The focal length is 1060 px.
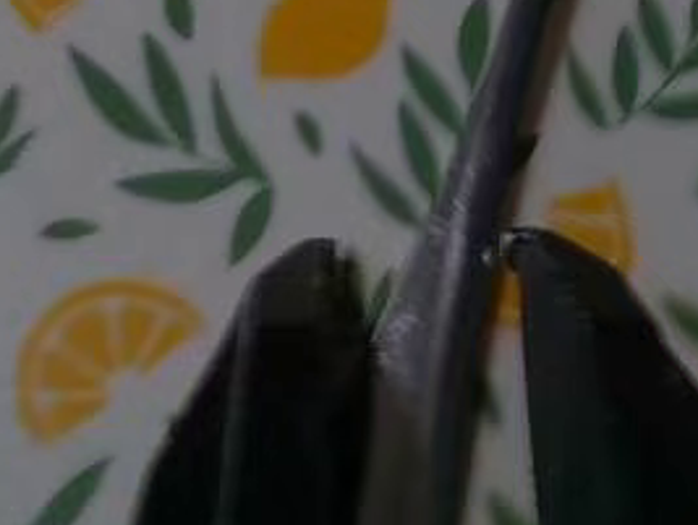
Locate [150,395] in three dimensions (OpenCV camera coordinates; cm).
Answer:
(-1.8, 1.2, 10.0)

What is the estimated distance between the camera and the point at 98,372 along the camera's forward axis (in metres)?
0.10

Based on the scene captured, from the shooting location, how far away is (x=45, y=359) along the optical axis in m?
0.10

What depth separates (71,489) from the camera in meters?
0.10

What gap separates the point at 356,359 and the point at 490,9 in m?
0.05

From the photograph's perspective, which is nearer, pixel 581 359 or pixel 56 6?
pixel 581 359

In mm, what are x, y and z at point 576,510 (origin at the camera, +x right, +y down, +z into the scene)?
(17, 18, 82)

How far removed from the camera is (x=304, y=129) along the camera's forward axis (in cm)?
11.7

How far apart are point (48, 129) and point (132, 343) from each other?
0.094 feet

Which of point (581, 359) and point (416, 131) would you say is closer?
point (581, 359)

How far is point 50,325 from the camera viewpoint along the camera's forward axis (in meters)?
0.10

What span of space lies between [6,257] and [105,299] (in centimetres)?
1.3

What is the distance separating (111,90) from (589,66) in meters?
0.05

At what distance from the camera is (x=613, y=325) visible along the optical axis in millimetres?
90

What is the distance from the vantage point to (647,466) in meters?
0.08

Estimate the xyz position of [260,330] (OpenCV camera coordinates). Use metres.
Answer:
(-0.007, 0.005, 0.088)

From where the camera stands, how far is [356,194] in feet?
0.38

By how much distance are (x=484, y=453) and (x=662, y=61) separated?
0.168 feet

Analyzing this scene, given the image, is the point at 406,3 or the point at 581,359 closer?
the point at 581,359

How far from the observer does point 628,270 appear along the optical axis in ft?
0.35
